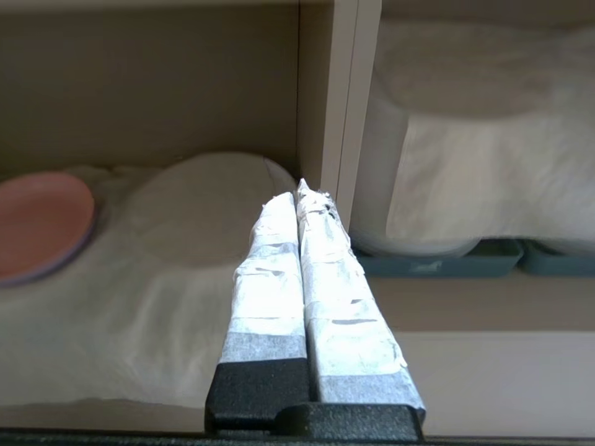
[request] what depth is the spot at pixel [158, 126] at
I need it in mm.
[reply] It's 657 mm away.
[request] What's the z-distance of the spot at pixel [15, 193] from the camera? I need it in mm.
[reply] Its depth is about 553 mm.
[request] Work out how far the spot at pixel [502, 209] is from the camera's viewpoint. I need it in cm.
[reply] 49.5 cm from the camera.
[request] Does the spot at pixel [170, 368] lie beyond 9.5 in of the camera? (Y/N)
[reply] Y
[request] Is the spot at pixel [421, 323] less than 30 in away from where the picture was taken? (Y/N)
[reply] Y
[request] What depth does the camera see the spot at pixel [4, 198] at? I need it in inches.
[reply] Approximately 21.5 in.
